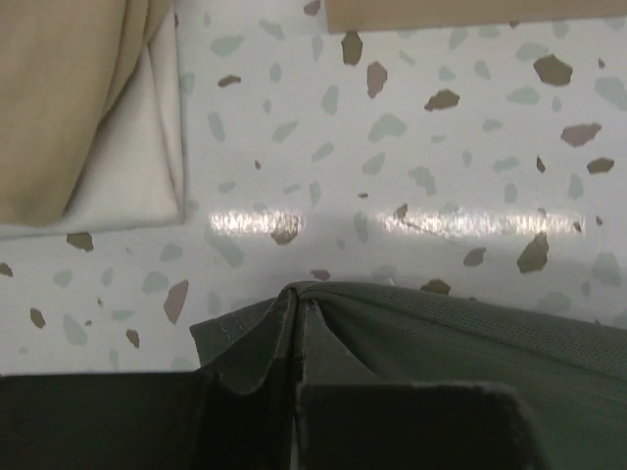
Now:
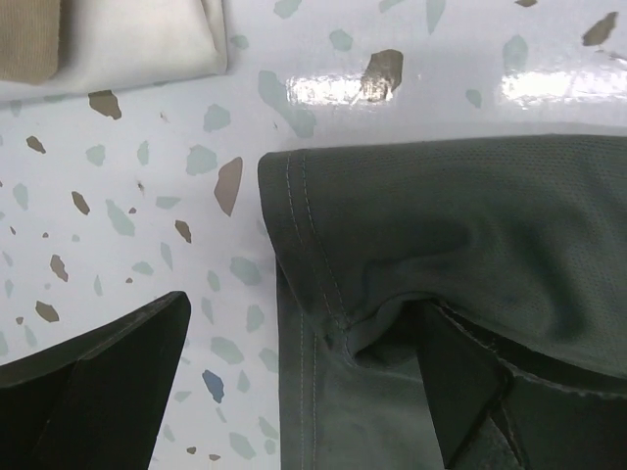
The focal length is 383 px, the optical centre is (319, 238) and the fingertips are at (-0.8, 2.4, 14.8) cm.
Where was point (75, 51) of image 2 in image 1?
[75, 206]
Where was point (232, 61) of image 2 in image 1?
[187, 216]
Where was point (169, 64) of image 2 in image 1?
[143, 217]
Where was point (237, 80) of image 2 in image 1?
[189, 229]
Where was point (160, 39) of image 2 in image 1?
[139, 202]
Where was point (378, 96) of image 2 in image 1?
[283, 241]
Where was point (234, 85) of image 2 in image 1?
[187, 232]
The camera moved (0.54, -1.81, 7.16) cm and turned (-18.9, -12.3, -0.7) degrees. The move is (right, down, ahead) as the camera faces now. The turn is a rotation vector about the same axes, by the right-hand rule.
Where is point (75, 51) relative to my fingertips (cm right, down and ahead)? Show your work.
In image 1: (75, 206)
Lens distortion: small
With the camera's turn undone = (75, 206) rotated by (18.9, 12.3, 0.7) degrees = (165, 78)
Parallax in x = 165 - 75 = 90 px
Pixels from centre = 165 - 319 = -154 px
Depth = (focal length × move right - pixels from centre × move ahead) / parallax = (383 × 0.54 - (-154) × 7.16) / 90 = (206.82 - (-1102.64)) / 90 = 1309.46 / 90 = 14.5 cm
Right of the camera = (x - centre x) × depth / focal length = (75 - 319) × 14.5 / 383 = -9.2 cm
Down from the camera = (y - centre y) × depth / focal length = (51 - 238) × 14.5 / 383 = -7.1 cm
Offset = (right, down, depth) - fingertips = (-9.2, -7.1, 14.5) - (-0.8, 2.4, 14.8) = (-8.4, -9.5, -0.3) cm
Between the fingers? no
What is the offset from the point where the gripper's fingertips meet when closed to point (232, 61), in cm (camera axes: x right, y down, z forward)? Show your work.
In image 1: (187, 216)
Lens distortion: small
With the camera's turn undone = (187, 216) rotated by (18.9, 12.3, 0.7) degrees = (269, 85)
Parallax in x = 269 - 232 = 37 px
Pixels from centre = 269 - 319 = -50 px
Depth = (focal length × move right - pixels from centre × move ahead) / parallax = (383 × 0.54 - (-50) × 7.16) / 37 = (206.82 - (-358)) / 37 = 564.82 / 37 = 15.3 cm
Right of the camera = (x - centre x) × depth / focal length = (232 - 319) × 15.3 / 383 = -3.5 cm
Down from the camera = (y - centre y) × depth / focal length = (61 - 238) × 15.3 / 383 = -7.1 cm
Offset = (right, down, depth) - fingertips = (-3.5, -7.1, 15.3) - (-0.8, 2.4, 14.8) = (-2.7, -9.5, 0.5) cm
Between the fingers? no
